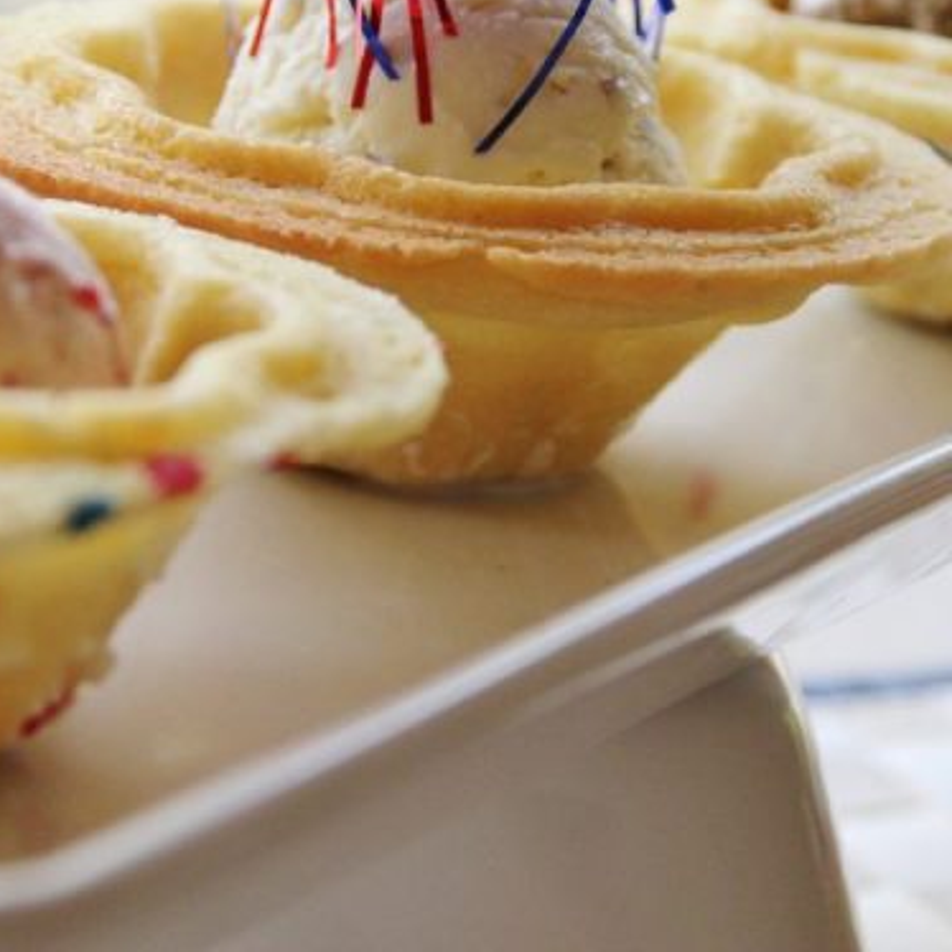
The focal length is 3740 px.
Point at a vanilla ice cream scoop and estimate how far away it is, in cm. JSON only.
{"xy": [464, 82], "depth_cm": 38.0}
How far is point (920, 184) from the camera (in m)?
0.395
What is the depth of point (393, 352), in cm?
30.4
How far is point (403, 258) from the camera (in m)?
0.353
